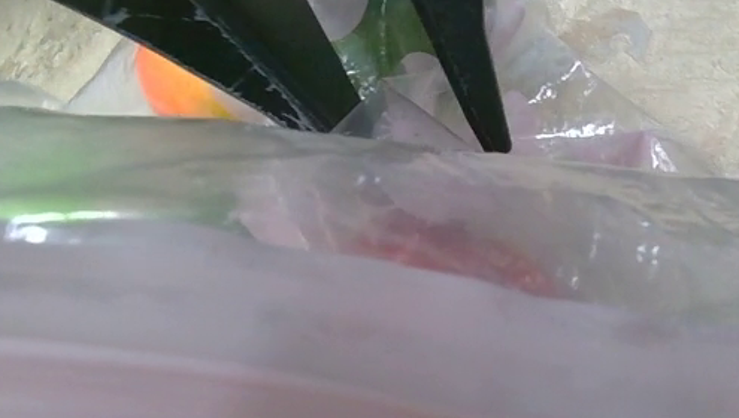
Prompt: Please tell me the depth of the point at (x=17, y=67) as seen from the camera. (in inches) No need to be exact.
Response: 14 inches

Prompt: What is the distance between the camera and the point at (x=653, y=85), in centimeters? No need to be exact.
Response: 19 centimeters

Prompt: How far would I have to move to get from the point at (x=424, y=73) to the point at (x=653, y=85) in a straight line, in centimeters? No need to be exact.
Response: 7 centimeters

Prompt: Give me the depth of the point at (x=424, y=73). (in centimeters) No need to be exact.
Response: 20 centimeters

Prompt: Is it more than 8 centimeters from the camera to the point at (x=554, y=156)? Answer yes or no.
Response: yes

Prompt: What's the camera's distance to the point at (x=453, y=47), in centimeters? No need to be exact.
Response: 12 centimeters

